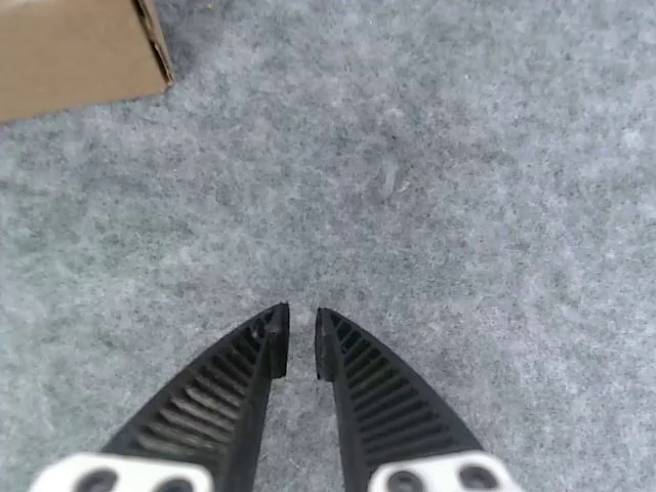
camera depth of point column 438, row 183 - 21.1 centimetres
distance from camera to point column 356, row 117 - 20.8 centimetres
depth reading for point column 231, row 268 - 19.6 centimetres
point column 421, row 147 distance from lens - 21.1 centimetres
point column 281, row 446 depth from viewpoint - 19.3 centimetres
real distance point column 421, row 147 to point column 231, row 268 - 10.1 centimetres
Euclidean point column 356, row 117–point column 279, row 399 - 12.7 centimetres
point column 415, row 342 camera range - 20.2 centimetres
